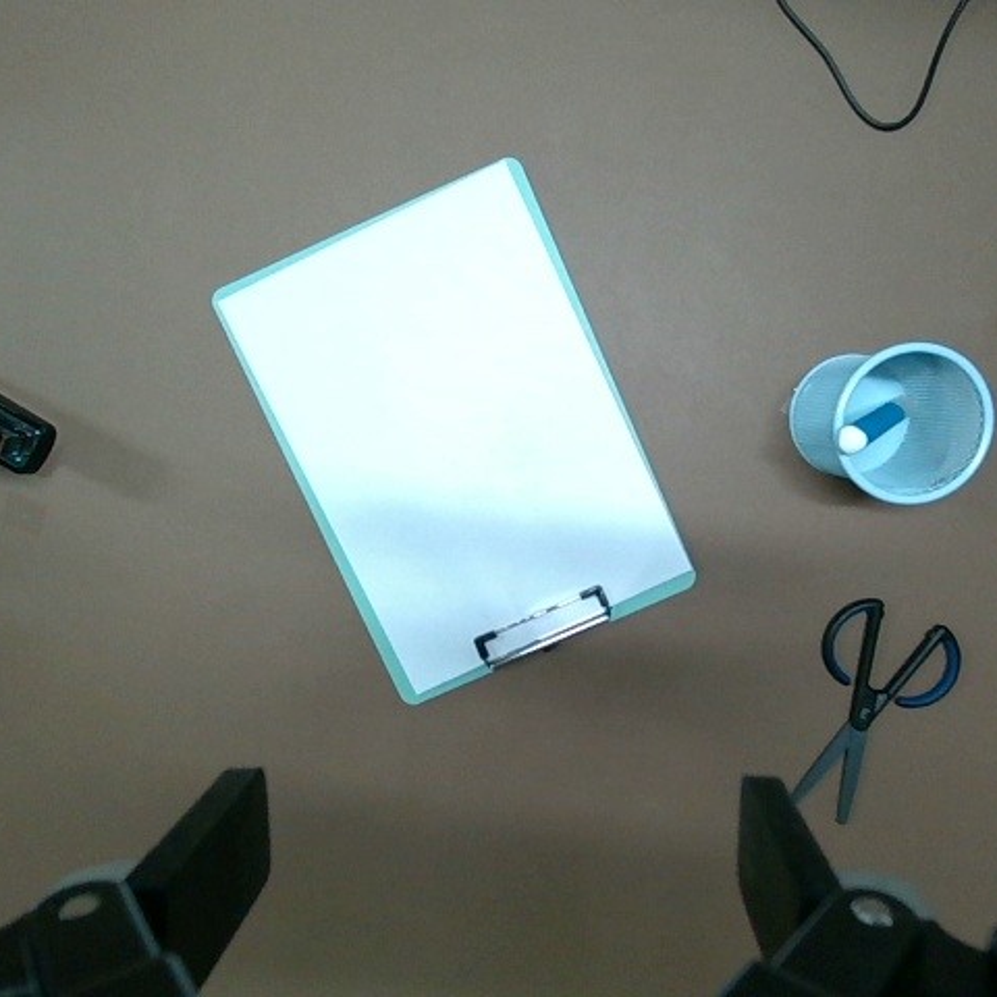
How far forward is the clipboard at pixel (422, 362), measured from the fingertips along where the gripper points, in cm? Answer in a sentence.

The approach depth from the fingertips to the clipboard at pixel (422, 362) is about 38.7 cm.

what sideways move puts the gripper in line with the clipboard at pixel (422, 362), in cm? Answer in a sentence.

Lining my fingers up with the clipboard at pixel (422, 362) takes a sideways move of 7.9 cm left.

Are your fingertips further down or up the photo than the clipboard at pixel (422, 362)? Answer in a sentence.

In the photo, the fingertips appear further down.

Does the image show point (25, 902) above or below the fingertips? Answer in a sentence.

In the image, point (25, 902) is below the fingertips.

